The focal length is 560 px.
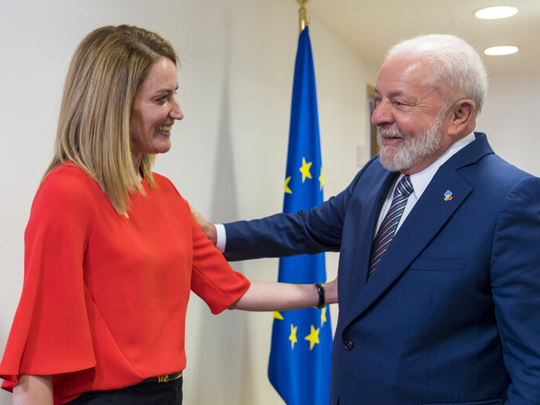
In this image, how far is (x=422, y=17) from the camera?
13.4 ft

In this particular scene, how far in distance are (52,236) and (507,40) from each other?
4.54m

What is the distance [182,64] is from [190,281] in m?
1.21

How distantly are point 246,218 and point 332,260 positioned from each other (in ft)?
5.15

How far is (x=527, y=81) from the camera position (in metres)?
6.12

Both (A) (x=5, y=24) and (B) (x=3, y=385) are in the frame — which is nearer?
(B) (x=3, y=385)

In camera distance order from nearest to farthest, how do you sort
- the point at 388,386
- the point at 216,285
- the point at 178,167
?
the point at 388,386
the point at 216,285
the point at 178,167

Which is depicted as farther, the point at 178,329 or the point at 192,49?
the point at 192,49

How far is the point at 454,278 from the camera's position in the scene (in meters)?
1.31

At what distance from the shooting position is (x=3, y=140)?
5.12 feet

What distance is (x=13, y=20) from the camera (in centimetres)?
159

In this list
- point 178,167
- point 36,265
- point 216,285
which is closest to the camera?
point 36,265

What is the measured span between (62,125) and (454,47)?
39.2 inches

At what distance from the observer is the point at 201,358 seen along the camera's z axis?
101 inches

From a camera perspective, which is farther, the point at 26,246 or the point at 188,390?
the point at 188,390

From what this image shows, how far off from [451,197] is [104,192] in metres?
0.82

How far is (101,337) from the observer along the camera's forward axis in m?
1.22

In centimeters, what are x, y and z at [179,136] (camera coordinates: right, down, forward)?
(-39, -28, 239)

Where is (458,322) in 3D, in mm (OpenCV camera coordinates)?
(441, 281, 1317)

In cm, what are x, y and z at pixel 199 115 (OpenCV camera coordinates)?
(-32, -39, 255)

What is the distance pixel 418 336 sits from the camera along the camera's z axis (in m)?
1.33

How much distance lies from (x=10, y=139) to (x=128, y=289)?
648mm

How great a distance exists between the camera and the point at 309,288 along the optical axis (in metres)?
1.88
